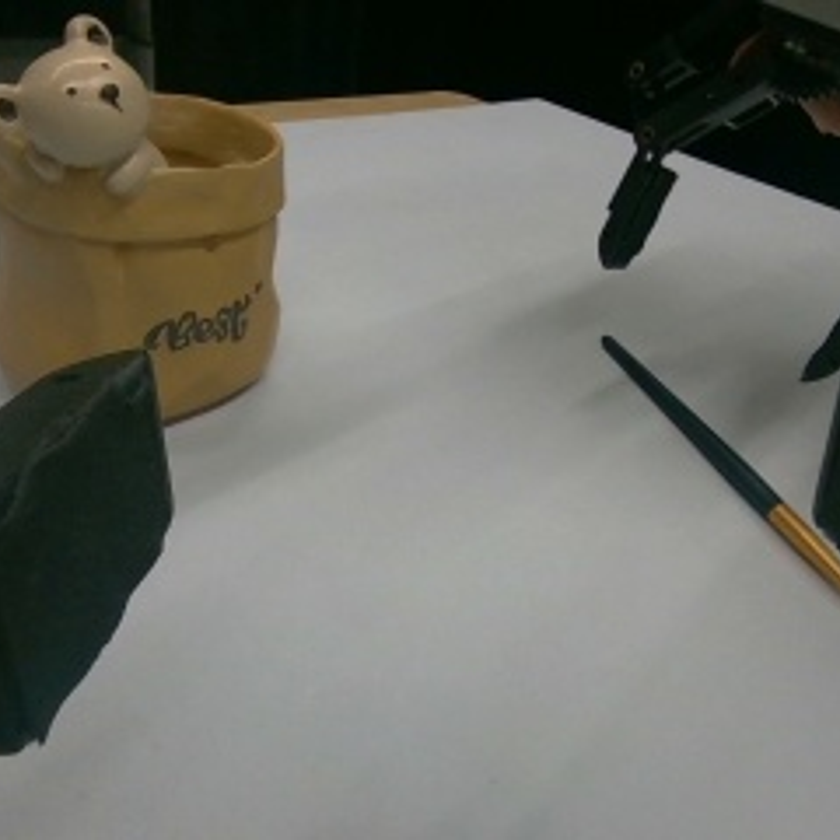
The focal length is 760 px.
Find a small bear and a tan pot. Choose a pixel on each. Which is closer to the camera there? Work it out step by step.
Small bear: at (75, 106), depth ≈ 16.2 cm
Tan pot: at (138, 264), depth ≈ 19.3 cm
Compare the depths: 16.2 < 19.3
Answer: small bear
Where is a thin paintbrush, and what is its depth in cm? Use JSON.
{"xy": [722, 456], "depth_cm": 26.4}
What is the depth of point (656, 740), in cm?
17.1
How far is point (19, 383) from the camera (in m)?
0.213
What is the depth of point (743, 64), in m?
0.241
